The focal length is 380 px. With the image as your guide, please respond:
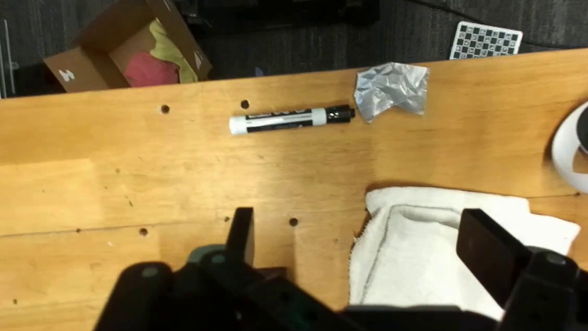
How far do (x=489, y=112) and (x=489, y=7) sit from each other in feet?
3.187

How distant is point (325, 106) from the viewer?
379 millimetres

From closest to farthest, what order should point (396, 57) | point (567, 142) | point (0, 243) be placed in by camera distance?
1. point (567, 142)
2. point (0, 243)
3. point (396, 57)

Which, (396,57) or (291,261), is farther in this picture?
(396,57)

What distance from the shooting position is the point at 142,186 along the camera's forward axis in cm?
39.3

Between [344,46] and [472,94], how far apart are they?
85.7 centimetres

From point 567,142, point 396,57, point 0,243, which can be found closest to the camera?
point 567,142

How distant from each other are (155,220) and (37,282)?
15.2 cm

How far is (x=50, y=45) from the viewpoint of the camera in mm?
1190

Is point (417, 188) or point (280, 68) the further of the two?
point (280, 68)

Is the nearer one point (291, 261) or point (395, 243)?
point (395, 243)

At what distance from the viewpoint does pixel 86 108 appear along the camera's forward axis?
379 millimetres

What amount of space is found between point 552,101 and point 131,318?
0.421m

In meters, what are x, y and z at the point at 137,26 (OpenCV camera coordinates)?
(-0.462, -0.409, 1.124)

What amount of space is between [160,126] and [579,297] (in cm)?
35.5

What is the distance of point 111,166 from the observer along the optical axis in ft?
1.277

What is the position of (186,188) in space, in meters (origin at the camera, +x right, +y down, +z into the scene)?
(-0.112, 0.024, 0.394)

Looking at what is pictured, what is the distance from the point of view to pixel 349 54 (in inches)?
46.66

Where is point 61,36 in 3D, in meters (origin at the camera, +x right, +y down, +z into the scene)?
(-0.728, -0.403, 1.186)

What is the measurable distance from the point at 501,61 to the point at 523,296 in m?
0.340

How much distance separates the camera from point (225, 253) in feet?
0.381

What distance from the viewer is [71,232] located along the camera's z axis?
40.2 centimetres

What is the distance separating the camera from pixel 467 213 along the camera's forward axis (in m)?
0.156
